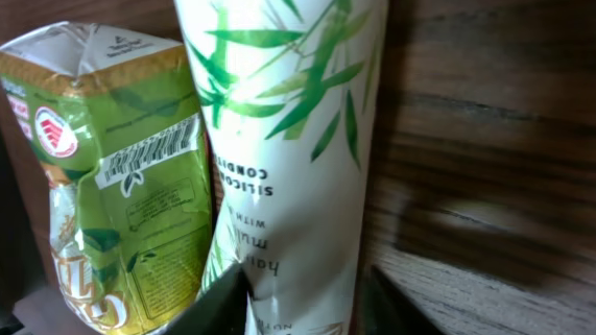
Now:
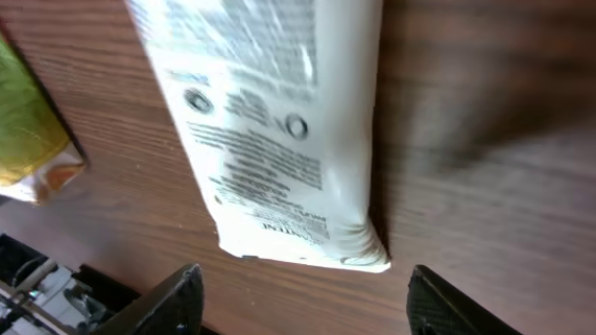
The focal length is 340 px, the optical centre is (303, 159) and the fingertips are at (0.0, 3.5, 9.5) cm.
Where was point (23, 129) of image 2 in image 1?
[180, 263]
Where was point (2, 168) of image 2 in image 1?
[141, 313]
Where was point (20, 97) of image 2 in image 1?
[192, 221]
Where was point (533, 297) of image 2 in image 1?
out of view
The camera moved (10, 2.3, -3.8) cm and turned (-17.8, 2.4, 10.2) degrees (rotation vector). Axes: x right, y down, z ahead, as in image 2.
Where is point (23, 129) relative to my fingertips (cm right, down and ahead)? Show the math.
In image 1: (180, 263)
Lens distortion: small
With the camera's turn undone = (180, 263) rotated by (17.8, -2.4, -10.2) degrees = (181, 176)
Parallax in x = 181 - 23 = 158 px
Pixels from centre = 181 - 303 = -122 px
Depth = (focal length * move right - pixels from centre * move ahead) / parallax = (340 * 10 - (-122) * (-3.8)) / 158 = (3400 - 463.6) / 158 = 2936.4 / 158 = 18.6 cm
Right of the camera ~ -15.6 cm
Down from the camera ~ -1.6 cm
From the fingertips = (right, down, depth) - fingertips = (-15.6, -1.6, 18.6) - (0.0, 3.5, 9.5) = (-15.6, -5.1, 9.1) cm
Is that point where the fingertips would close? no
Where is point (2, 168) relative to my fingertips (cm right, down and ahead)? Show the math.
In image 1: (141, 313)
Lens distortion: small
With the camera's turn undone = (141, 313) rotated by (17.8, -2.4, -10.2) degrees = (158, 225)
Parallax in x = 158 - 2 = 156 px
Pixels from centre = 158 - 303 = -145 px
Depth = (focal length * move right - pixels from centre * move ahead) / parallax = (340 * 10 - (-145) * (-3.8)) / 156 = (3400 - 551) / 156 = 2849 / 156 = 18.3 cm
Right of the camera ~ -16.5 cm
Down from the camera ~ 0.5 cm
From the fingertips = (right, down, depth) - fingertips = (-16.5, 0.5, 18.3) - (0.0, 3.5, 9.5) = (-16.5, -3.0, 8.8) cm
Is that point where the fingertips would close? no
